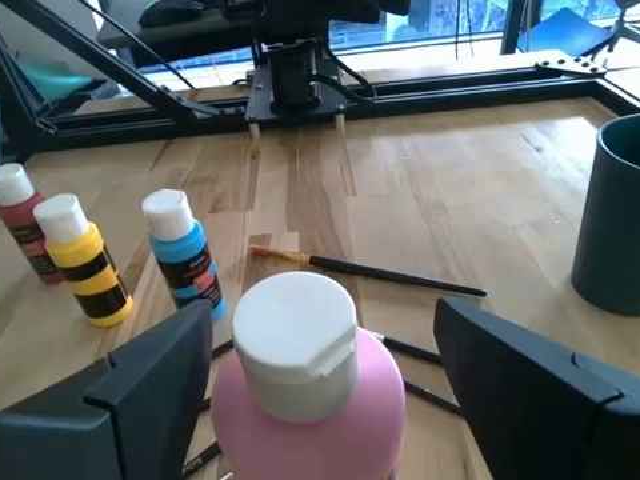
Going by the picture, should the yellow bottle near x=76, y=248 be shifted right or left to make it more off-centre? Left.
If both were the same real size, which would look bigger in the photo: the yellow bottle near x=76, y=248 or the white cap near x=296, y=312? The white cap.
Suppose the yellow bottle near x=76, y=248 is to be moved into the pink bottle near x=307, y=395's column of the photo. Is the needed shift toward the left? No.
